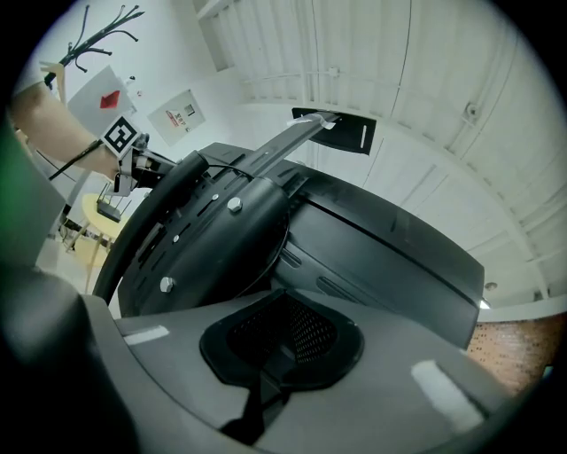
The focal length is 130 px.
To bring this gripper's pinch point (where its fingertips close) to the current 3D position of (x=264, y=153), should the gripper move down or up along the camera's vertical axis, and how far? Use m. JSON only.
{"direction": "up", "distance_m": 0.177}

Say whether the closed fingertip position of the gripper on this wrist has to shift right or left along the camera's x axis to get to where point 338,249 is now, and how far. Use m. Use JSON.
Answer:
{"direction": "right", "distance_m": 0.090}

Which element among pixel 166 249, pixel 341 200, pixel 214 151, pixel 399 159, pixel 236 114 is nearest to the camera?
pixel 166 249

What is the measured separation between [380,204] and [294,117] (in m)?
0.367

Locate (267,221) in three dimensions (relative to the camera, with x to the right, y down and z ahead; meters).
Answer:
(-0.024, -0.003, 0.168)

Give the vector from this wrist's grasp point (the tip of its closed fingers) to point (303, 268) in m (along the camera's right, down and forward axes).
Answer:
(0.032, 0.011, 0.079)

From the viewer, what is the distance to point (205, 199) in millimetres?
193

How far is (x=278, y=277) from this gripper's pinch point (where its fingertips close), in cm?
7.7

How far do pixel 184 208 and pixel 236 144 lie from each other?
222.5cm

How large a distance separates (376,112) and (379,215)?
1315 millimetres

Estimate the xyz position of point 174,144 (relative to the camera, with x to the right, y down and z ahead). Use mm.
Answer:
(-1360, -959, 1190)

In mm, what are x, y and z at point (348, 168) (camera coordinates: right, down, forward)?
(819, -721, 1580)

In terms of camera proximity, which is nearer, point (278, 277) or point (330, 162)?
point (278, 277)

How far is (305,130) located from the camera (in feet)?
0.771

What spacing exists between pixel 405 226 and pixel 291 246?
0.739 ft

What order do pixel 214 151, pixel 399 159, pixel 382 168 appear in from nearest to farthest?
1. pixel 214 151
2. pixel 399 159
3. pixel 382 168

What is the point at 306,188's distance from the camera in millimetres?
294

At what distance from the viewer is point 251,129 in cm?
196.0

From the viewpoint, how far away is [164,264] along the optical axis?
14.5 cm

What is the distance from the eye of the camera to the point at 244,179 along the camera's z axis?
0.192 m

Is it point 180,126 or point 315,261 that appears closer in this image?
point 315,261

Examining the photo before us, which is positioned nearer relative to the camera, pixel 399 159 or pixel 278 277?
pixel 278 277

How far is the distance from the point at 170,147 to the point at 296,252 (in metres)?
1.964

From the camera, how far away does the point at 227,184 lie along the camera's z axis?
0.197 meters

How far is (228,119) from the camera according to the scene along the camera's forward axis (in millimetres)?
1542

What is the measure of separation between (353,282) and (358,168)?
1716 mm

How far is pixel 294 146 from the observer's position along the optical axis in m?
0.220
